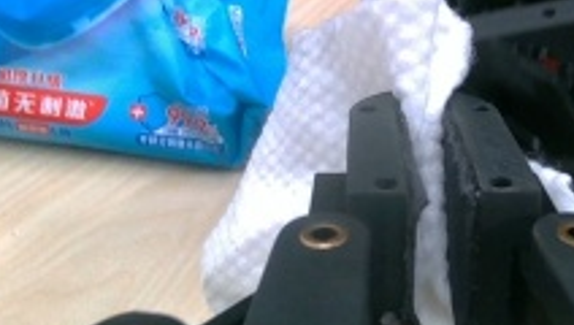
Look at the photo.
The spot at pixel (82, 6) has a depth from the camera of 25.0 centimetres.
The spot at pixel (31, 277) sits 23.5 centimetres from the camera.
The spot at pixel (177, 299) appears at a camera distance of 23.7 centimetres.
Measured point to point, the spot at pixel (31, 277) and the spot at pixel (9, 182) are 4.8 centimetres apart.
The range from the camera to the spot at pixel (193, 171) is 28.3 centimetres.
